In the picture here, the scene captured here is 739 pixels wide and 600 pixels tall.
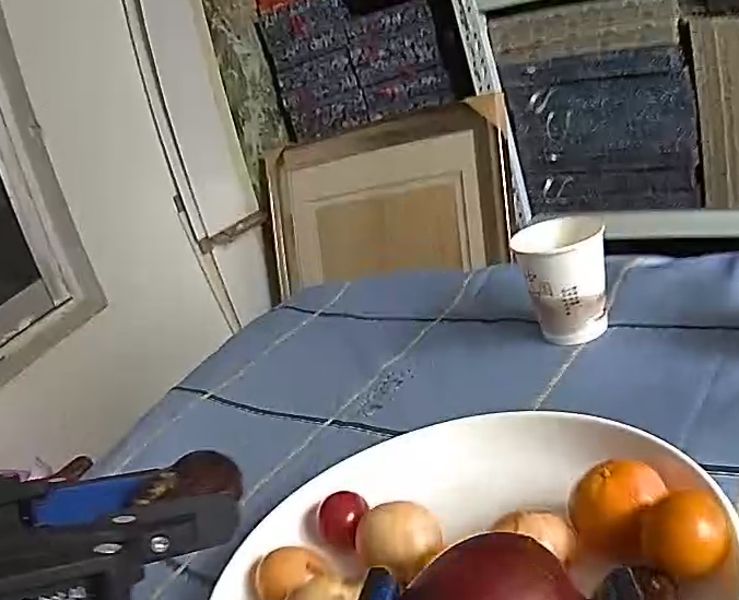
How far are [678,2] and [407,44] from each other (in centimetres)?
62.0

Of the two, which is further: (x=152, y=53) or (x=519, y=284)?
(x=152, y=53)

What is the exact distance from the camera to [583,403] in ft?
1.390

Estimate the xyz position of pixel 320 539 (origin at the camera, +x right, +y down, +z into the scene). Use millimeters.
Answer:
(-30, 132, 360)

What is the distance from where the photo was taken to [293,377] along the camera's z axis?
1.984ft

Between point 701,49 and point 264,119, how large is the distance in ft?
3.595

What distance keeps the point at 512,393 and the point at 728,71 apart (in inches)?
38.93

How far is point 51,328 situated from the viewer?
1.382m

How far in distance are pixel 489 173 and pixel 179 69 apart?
80.2cm

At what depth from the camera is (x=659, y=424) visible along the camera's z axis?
376 millimetres

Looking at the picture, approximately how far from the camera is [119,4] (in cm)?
142.4

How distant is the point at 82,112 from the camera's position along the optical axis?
138.9cm

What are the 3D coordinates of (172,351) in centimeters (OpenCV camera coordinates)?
(-47.4, 10.8, 156.5)

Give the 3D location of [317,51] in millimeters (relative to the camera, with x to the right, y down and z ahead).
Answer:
(-152, -635, 1644)

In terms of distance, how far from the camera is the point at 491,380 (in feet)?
1.607

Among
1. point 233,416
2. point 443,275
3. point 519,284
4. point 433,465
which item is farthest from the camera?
point 443,275

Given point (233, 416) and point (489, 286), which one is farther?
point (489, 286)

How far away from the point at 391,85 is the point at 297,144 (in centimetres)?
26.6

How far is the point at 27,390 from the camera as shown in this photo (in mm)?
1284

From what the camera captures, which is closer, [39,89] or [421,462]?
[421,462]

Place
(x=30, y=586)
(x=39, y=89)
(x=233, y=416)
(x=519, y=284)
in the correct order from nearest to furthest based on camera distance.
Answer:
(x=30, y=586)
(x=233, y=416)
(x=519, y=284)
(x=39, y=89)

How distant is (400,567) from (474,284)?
38.6 cm

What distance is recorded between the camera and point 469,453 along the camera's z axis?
37.7 cm
